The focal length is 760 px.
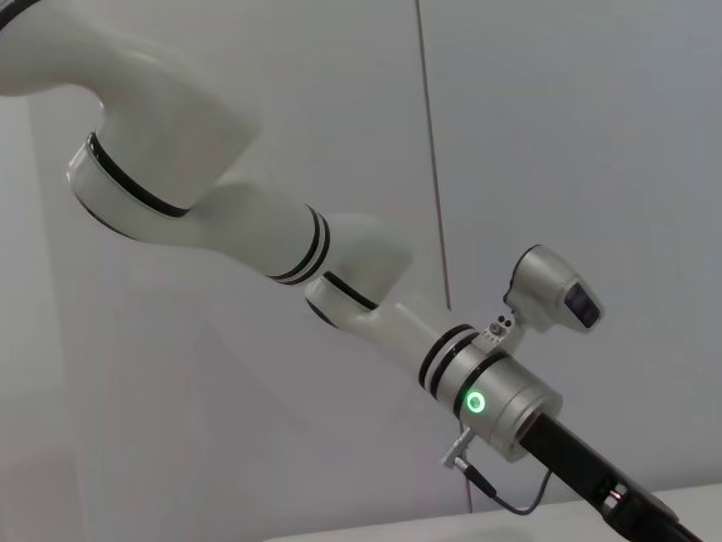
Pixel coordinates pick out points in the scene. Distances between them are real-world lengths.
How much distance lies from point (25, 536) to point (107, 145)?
1.057 metres

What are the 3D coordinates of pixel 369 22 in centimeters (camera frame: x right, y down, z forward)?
(0.8, -23.4, 71.6)

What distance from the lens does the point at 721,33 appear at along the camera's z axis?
2.379ft

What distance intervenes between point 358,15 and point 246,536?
1.692 ft

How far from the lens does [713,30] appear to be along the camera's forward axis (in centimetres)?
72.5

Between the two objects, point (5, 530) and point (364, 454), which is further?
point (5, 530)

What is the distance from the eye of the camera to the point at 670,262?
2.461 ft

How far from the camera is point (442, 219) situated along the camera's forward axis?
73.8cm

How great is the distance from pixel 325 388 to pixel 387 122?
0.872ft

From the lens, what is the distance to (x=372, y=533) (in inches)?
29.37

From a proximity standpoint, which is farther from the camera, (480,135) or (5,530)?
(5,530)

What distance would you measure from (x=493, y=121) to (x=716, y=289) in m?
0.278

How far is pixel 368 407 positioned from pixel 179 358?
0.190m

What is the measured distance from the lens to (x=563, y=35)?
28.41 inches

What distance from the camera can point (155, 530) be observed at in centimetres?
76.1

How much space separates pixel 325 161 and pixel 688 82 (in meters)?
0.356

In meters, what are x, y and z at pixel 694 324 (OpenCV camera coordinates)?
(0.333, 0.053, 0.758)

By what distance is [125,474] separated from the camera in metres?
0.756

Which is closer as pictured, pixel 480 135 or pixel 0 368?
pixel 480 135

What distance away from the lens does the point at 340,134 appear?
2.386ft

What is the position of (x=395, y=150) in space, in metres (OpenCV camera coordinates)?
(0.033, -0.116, 0.730)
